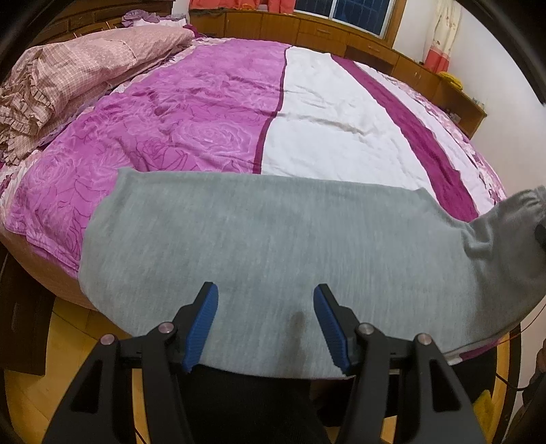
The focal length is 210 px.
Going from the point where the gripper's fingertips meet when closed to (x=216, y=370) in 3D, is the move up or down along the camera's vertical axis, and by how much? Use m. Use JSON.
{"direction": "down", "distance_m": 0.057}

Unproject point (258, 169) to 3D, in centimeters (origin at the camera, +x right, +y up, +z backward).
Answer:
(-0.6, 6.6, -20.9)

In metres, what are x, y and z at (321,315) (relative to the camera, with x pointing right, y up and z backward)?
(0.030, -0.043, -0.099)

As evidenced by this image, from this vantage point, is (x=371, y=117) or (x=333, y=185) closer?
(x=333, y=185)

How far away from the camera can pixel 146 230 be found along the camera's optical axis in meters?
0.147

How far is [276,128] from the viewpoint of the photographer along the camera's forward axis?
0.267 metres

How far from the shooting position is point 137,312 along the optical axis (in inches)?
4.77

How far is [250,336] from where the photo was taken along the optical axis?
0.125 m

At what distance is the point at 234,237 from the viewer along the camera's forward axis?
15.6 centimetres

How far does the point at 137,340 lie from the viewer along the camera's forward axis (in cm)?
6.8

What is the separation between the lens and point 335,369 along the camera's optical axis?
0.391 ft

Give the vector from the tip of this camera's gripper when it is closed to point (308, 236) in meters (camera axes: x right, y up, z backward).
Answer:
(0.037, 0.032, -0.036)

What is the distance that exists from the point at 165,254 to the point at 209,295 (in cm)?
6.1

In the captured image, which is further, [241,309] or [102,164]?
[102,164]

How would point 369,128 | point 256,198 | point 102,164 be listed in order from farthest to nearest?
point 369,128 > point 102,164 > point 256,198

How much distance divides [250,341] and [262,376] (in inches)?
1.07

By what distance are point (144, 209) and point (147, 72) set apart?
2.077ft

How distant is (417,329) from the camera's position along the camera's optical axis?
13.3cm

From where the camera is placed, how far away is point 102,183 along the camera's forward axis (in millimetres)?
178

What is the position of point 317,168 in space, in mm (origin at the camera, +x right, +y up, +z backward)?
(62, 75, -227)

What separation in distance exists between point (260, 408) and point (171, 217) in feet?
0.512

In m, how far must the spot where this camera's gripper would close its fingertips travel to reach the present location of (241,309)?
0.022

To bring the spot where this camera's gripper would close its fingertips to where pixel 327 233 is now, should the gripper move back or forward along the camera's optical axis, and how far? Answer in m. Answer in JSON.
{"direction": "forward", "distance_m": 0.040}

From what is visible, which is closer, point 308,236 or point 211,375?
point 211,375

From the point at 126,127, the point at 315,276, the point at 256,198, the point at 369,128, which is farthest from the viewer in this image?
the point at 369,128

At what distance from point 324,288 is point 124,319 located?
0.140 metres

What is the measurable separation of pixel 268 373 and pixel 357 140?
13.29 inches
